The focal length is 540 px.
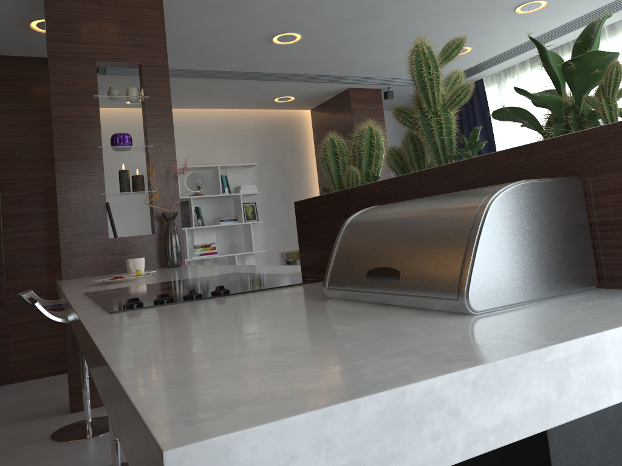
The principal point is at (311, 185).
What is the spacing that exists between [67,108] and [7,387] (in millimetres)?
2179

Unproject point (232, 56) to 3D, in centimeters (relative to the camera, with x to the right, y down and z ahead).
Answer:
(-71, -117, 487)

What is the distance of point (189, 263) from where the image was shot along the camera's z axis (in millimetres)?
6181

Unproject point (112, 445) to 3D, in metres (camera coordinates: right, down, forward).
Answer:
(-0.77, 1.01, 2.09)

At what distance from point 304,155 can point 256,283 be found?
6.02m

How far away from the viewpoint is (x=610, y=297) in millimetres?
614

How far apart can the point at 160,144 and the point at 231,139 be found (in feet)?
11.1

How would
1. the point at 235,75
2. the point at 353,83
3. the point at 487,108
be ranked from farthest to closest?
the point at 487,108
the point at 353,83
the point at 235,75

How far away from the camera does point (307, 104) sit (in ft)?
22.9

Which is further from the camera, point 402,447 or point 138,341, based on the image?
point 138,341

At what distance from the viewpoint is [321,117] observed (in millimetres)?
7009

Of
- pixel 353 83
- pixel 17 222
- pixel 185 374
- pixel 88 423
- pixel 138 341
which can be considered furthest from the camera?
pixel 353 83

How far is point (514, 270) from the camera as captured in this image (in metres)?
0.62

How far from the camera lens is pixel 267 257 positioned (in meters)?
6.87

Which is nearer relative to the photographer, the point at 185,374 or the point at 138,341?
the point at 185,374

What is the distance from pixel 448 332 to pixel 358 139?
90cm

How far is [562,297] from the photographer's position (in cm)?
64

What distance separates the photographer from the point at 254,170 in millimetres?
6944

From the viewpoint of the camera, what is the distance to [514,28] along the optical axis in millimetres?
4933

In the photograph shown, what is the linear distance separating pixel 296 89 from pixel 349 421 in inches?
236

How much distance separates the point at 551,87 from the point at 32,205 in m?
5.22

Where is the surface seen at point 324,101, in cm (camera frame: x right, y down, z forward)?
(18, -108, 688)

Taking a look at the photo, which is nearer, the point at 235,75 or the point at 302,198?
the point at 235,75
